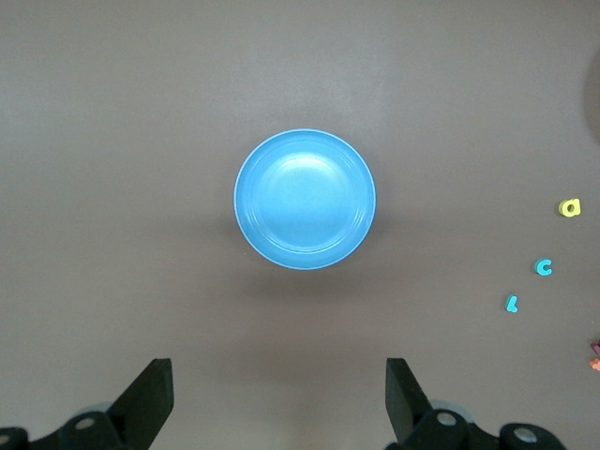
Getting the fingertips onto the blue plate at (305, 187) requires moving 0.5 inches right, 3.6 inches up and 14.4 inches forward.
